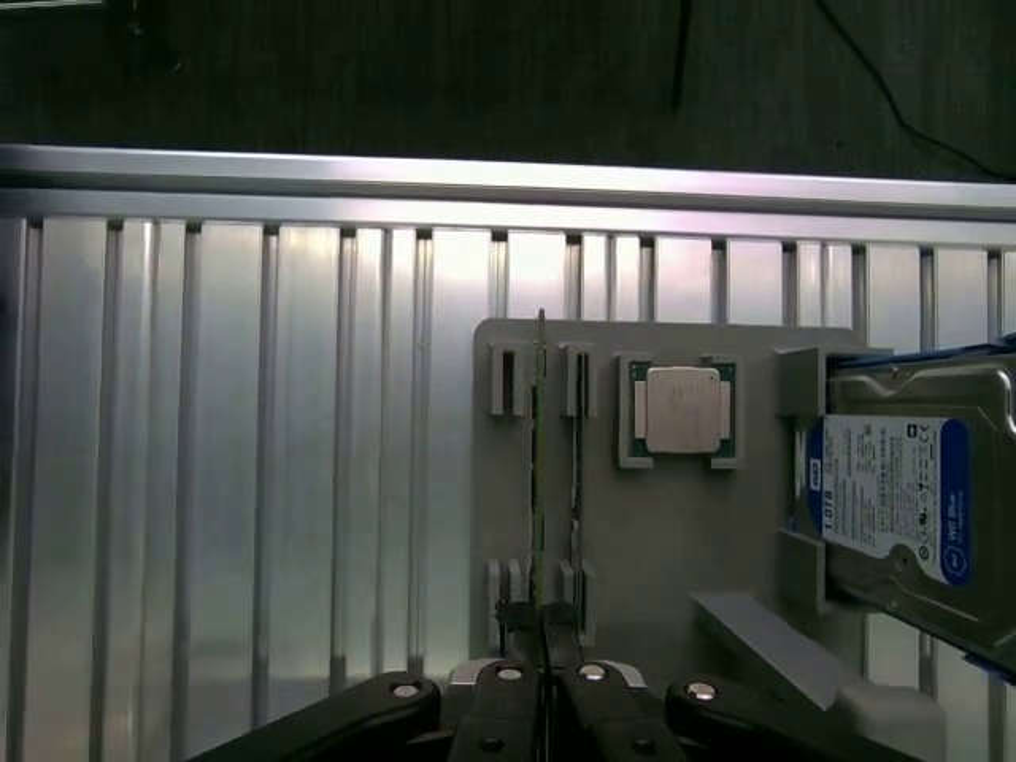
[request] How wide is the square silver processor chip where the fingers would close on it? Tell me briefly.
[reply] About 0.037 m, judging by the image.
